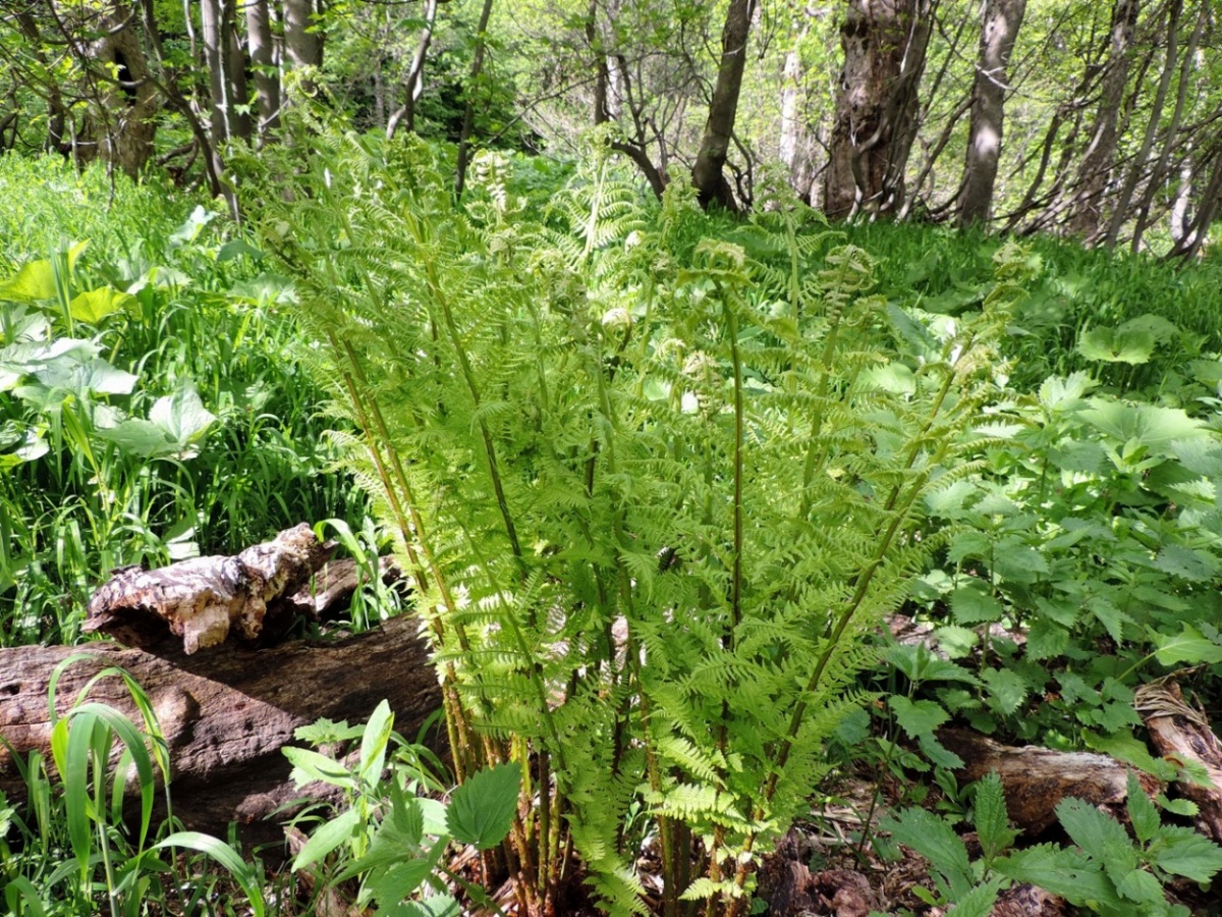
The camera depth at the broad green leaf located at (1059, 873) is 848 millimetres.
The camera depth at the point at (261, 592) is 1121 millimetres.
The camera depth at the point at (129, 504) is 1311 millimetres.
The camera depth at the rotting log located at (1043, 777) is 1094 millimetres.
